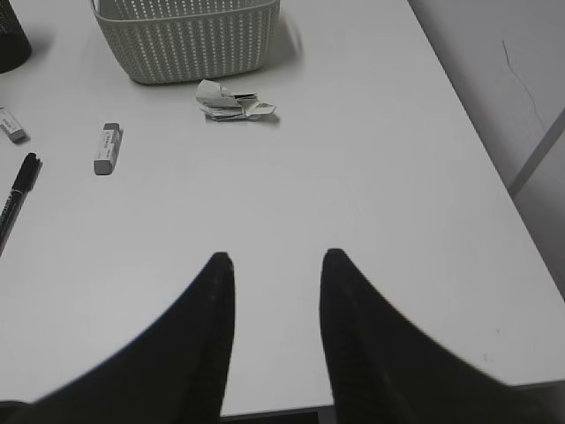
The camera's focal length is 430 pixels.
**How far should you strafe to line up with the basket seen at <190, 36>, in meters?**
left: 0.089 meters

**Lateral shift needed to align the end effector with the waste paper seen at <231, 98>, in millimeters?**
left: 46 millimeters

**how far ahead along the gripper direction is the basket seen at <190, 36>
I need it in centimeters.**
40.4 centimeters

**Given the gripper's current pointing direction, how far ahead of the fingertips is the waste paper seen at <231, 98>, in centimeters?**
38.1 centimeters

